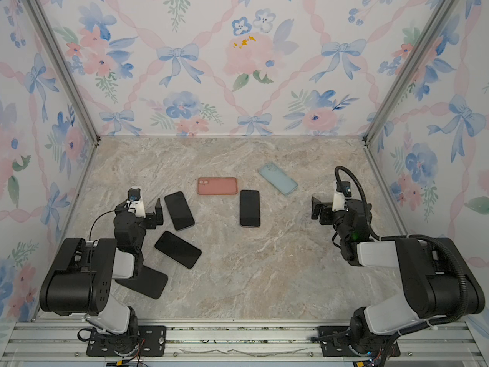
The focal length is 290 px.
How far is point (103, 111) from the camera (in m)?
1.17
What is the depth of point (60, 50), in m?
0.95
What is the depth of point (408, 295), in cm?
49.3
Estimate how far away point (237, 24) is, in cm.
91.2
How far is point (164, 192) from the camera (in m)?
1.06
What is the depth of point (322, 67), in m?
1.02
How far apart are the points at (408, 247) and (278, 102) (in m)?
0.75
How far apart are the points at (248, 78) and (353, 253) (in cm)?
67.9
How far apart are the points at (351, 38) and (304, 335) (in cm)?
91.5
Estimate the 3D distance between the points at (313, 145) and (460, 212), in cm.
53.9
